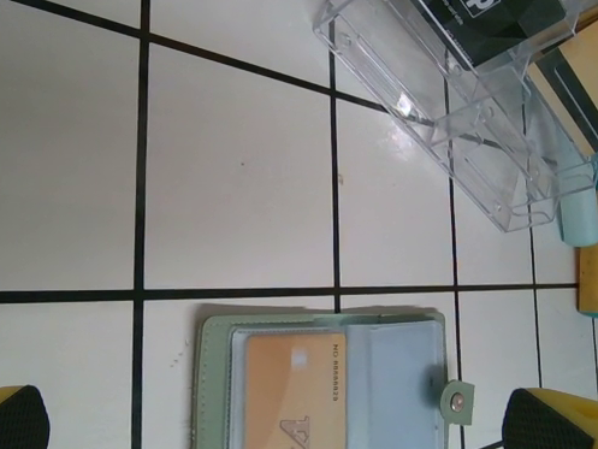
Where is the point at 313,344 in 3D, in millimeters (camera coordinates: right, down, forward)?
(6, 53, 209)

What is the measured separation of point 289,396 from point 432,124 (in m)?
0.185

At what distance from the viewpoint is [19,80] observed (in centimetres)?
15.2

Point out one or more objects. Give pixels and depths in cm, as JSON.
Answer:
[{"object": "card holder", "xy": [397, 409], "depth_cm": 23.8}, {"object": "black VIP card", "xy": [475, 4], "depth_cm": 24.8}]

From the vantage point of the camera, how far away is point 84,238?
0.160 metres

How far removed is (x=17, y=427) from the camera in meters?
0.080

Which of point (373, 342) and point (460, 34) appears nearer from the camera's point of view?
point (373, 342)

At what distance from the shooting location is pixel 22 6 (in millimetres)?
155

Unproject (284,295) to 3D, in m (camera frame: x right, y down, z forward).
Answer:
(-0.007, 0.032, 0.212)

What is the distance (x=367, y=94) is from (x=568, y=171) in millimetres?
210

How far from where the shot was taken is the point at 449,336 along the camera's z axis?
0.287 m

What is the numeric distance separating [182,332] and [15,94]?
0.332ft

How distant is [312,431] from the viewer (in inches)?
7.99

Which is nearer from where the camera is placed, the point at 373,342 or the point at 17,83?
the point at 17,83

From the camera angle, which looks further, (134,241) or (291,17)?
(291,17)

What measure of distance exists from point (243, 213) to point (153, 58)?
7.1 cm

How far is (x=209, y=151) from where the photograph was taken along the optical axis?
195mm

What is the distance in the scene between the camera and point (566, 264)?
1.294 ft
